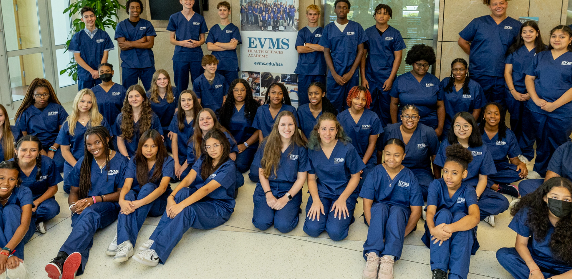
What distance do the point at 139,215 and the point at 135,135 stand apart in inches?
48.1

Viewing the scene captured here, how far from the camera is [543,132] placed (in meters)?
4.35

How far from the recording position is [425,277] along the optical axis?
2.91 meters

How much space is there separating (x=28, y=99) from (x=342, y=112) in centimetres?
262

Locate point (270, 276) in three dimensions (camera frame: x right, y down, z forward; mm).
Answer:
(-86, 766, 2943)

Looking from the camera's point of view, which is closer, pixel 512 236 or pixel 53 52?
pixel 512 236

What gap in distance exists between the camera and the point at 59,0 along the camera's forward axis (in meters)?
7.26

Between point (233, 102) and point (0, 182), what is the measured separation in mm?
2155

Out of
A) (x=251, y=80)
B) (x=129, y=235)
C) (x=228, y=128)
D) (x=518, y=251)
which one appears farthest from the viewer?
(x=251, y=80)

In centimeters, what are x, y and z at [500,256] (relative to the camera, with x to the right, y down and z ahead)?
(115, 63, 281)

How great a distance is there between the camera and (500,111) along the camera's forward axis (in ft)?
13.3

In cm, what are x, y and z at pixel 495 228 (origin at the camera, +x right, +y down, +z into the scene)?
(140, 60, 353)

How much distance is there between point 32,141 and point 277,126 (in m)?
1.61

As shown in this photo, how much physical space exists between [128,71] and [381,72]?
9.30 ft

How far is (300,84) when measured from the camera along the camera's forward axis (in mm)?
5620

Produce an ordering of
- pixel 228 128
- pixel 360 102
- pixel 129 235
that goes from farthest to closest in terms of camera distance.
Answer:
pixel 228 128
pixel 360 102
pixel 129 235

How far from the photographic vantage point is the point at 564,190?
2.60 metres

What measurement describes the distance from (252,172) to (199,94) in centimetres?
135

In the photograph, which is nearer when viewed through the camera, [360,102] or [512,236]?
[512,236]

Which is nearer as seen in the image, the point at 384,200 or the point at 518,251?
the point at 518,251

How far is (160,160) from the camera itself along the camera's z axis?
3671 millimetres

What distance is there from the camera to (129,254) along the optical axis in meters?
3.11

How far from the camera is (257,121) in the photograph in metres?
4.56
